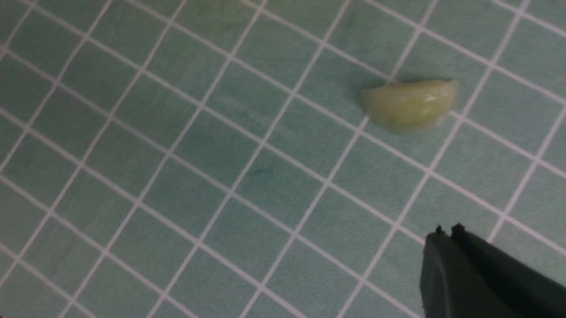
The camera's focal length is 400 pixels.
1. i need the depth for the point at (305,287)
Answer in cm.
25.0 cm
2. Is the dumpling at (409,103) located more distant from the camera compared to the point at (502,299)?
yes
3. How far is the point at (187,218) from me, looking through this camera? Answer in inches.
10.4 in
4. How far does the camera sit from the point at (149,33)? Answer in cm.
28.1 cm
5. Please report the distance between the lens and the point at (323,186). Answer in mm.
256 mm
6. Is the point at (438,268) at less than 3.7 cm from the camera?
no
